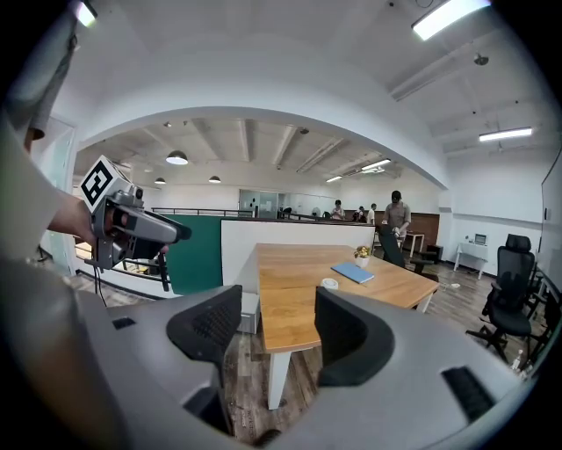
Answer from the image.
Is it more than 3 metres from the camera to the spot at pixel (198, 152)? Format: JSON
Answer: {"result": true}
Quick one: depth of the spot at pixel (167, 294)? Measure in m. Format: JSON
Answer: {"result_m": 1.136}
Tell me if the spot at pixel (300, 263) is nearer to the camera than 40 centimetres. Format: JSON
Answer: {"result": false}
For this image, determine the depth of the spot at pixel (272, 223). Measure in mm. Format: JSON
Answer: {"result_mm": 1251}
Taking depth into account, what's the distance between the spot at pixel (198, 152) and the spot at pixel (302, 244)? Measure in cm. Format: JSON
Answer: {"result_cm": 634.6}
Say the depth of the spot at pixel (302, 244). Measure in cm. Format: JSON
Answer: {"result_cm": 132.1}
